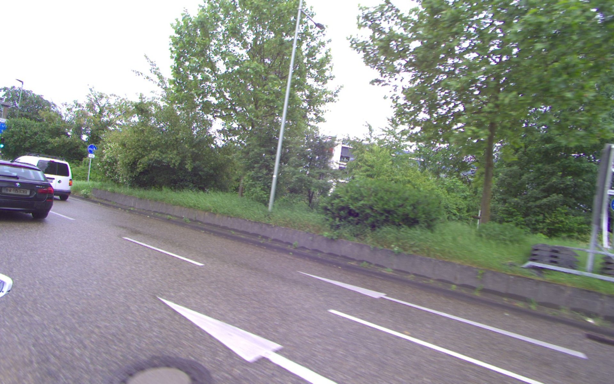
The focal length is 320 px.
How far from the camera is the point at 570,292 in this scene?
6.25 metres

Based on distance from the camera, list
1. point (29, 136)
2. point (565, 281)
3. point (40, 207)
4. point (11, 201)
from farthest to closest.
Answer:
point (29, 136) → point (40, 207) → point (11, 201) → point (565, 281)

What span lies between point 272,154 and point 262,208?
7.19ft

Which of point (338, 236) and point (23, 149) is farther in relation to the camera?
point (23, 149)

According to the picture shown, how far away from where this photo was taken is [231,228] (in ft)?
37.5

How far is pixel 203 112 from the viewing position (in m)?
15.5

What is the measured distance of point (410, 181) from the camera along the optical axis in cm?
1853

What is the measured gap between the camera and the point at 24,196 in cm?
713

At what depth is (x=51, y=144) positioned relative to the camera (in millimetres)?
28753

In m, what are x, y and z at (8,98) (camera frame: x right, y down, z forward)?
(-29.06, -9.48, 30.55)

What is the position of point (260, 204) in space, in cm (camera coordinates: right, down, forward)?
(-177, 12, 1169)

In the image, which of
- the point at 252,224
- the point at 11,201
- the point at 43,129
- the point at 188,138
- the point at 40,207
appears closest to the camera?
the point at 11,201

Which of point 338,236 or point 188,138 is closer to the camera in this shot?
point 338,236

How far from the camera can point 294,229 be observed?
9963mm

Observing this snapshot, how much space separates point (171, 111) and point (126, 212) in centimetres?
479

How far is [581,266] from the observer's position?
684 cm

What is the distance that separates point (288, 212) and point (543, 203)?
17994 millimetres

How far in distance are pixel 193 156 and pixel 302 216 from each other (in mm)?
7135

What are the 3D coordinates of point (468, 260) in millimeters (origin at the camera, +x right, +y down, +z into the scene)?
(3734, 1349, 7381)

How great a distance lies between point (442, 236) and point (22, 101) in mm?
39562

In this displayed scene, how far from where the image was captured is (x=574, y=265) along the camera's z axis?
21.7 feet

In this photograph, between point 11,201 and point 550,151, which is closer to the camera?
point 11,201

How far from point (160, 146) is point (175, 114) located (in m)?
1.62
